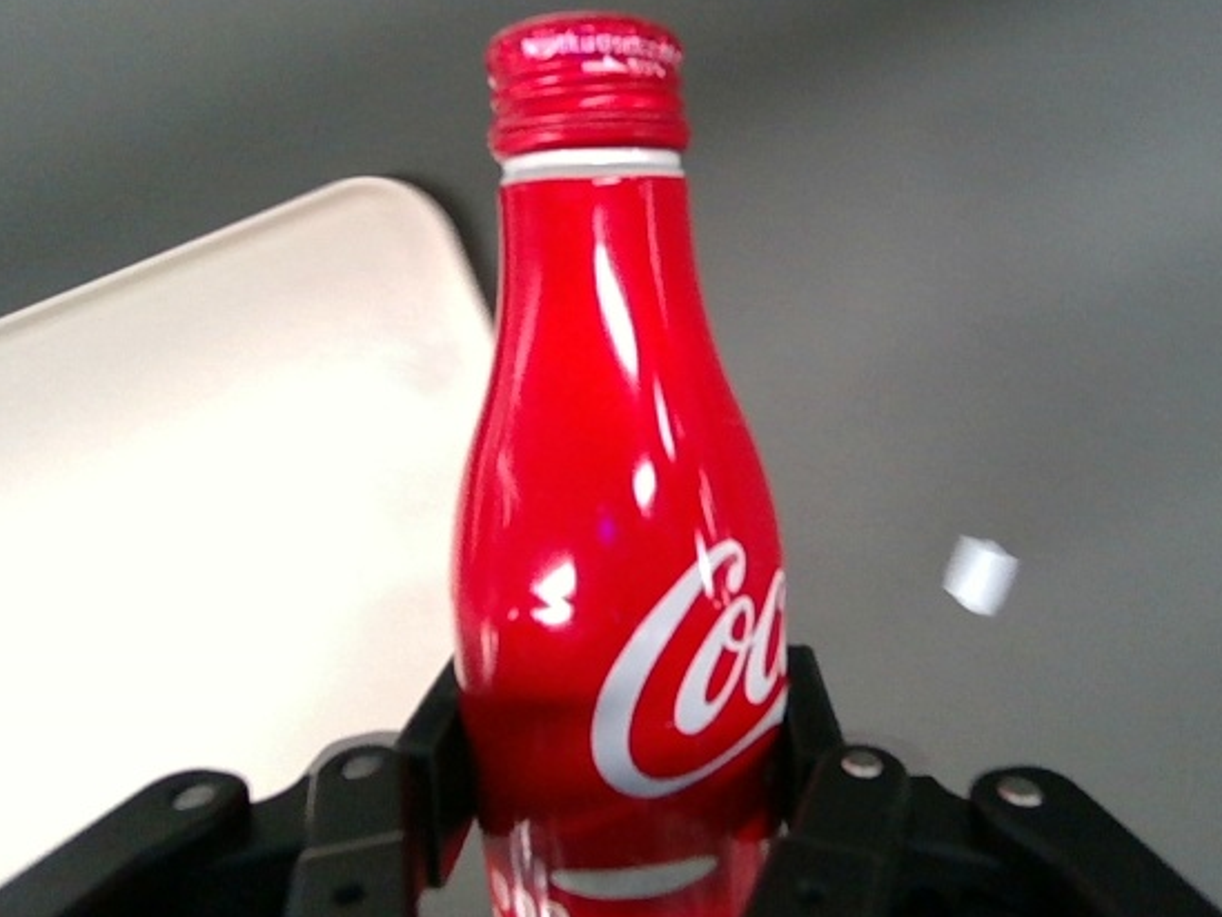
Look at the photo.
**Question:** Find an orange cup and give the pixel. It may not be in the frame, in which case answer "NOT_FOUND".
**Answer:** NOT_FOUND

